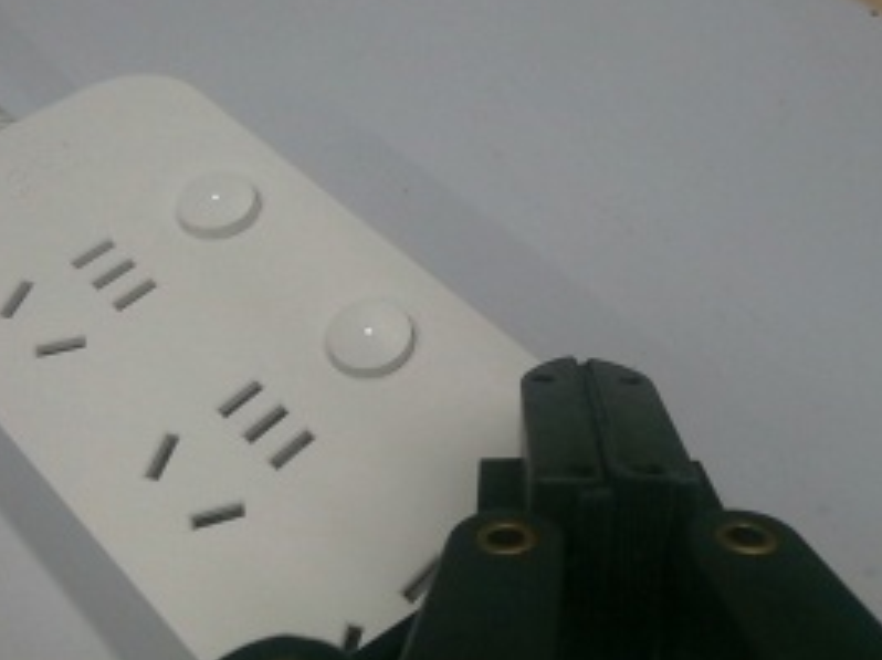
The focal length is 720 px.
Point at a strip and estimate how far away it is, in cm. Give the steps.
Position in the image: (130, 363)
Edges: (49, 486), (359, 221)
Apparent span = √((359 − 49)² + (486 − 221)²) = 408 px
Physical span ≈ 6.5 cm
Depth = focal length × physical span / apparent span = 720 × 6.5 / 408 = 11.5 cm
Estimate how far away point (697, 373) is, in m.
0.155
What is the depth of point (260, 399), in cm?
11.1
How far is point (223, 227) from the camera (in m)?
0.126
